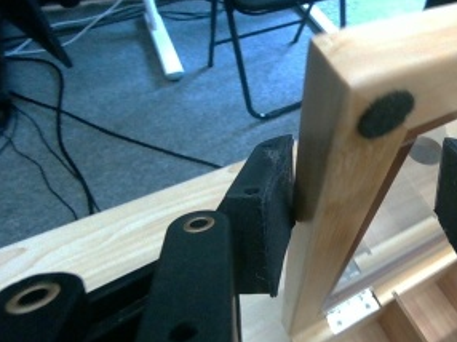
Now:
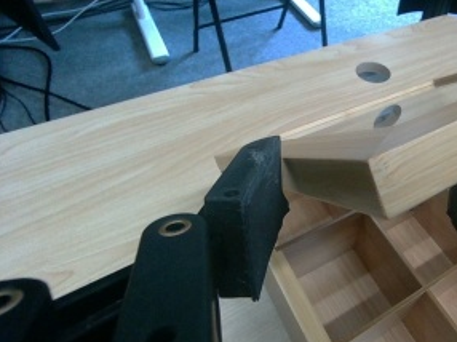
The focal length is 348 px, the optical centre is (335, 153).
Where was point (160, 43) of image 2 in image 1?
[174, 58]
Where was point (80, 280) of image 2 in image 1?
out of view
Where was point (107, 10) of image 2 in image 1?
[120, 19]
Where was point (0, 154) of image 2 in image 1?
[27, 266]
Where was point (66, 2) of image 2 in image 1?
[78, 10]
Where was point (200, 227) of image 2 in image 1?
on the gripper
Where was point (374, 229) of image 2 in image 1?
out of view
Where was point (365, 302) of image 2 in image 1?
out of view
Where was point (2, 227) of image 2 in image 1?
out of view
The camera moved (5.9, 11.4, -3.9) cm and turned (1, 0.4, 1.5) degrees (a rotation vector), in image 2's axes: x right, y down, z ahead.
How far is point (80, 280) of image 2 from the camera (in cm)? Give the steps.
Same point in image 1: out of view, so can't triangulate
Depth: about 27.2 cm
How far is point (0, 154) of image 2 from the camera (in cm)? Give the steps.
Same point in image 1: (27, 266)
Lens distortion: small
Corrected for the turn = (27, 266) rotated by (-1, -0.4, -1.5) degrees = (24, 282)
Parallax in y = 282 - 154 = 128 px
Pixels from centre = 282 - 153 = 129 px
Depth = (focal length * move down - pixels from centre * move ahead) / parallax = (348 * 11.4 - 129 * (-3.9)) / 128 = (3967.2 - (-503.1)) / 128 = 4470.3 / 128 = 34.9 cm
